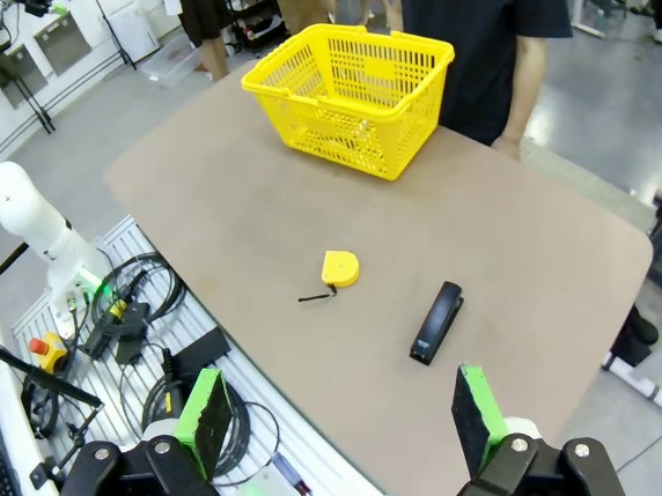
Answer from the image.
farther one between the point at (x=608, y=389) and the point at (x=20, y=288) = point at (x=20, y=288)
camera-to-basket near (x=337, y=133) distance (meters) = 0.73
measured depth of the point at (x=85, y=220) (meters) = 2.40
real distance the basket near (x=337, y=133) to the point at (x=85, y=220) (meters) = 2.32
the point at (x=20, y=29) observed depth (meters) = 2.84
